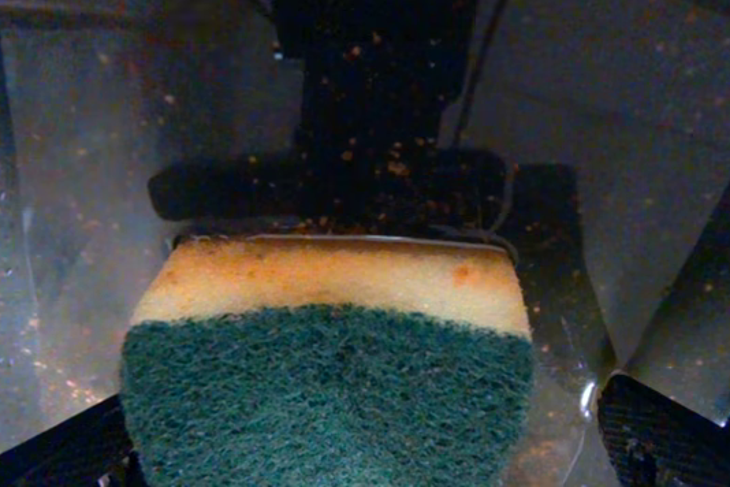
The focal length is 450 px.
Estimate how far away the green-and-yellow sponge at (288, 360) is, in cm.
6.3
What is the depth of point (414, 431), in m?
0.065
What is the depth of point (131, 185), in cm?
7.3
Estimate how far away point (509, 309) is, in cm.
6.4
